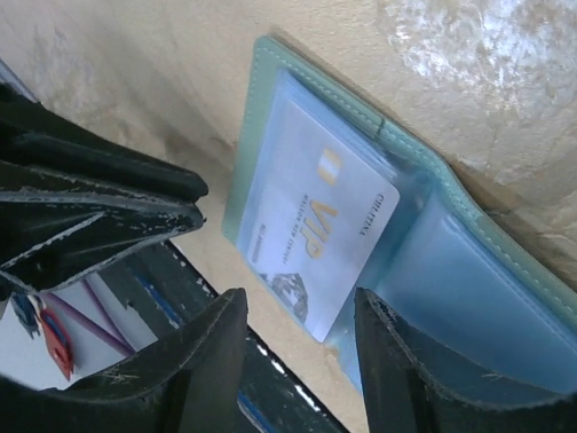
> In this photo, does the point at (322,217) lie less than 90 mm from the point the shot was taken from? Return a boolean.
false
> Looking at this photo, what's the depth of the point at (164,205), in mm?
I'd estimate 173 mm.
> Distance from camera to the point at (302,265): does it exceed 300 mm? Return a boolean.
false
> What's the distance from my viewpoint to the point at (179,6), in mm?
It's roughly 201 mm from the lens.
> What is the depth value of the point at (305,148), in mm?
Around 154 mm.
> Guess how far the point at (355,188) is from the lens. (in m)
The point at (355,188) sits about 0.142 m away.
